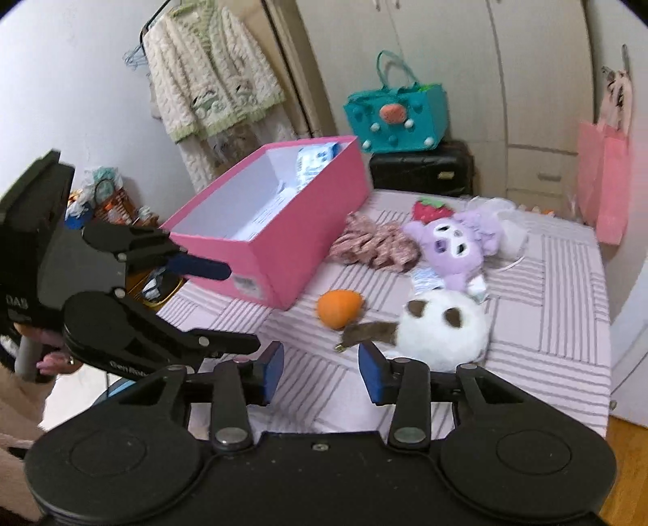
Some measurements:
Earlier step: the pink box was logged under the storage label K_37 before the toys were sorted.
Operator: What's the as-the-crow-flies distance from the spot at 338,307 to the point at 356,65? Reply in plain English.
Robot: Measured point to point, the spot at 338,307 and the point at 356,65 are 1.036 metres apart.
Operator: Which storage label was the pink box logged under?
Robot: K_37
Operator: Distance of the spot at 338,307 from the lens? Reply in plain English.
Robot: The distance between the camera and the spot at 338,307 comes out to 0.303 metres.
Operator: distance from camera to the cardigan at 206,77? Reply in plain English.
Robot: In camera coordinates, the cardigan at 206,77 has a depth of 0.945 metres.
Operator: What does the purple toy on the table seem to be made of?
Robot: Soft plush fabric
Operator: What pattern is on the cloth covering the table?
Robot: Striped
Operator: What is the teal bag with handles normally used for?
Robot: It is used for carrying personal items or shopping.
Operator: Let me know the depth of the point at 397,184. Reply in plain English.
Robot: Looking through the camera, the point at 397,184 is about 0.969 metres away.
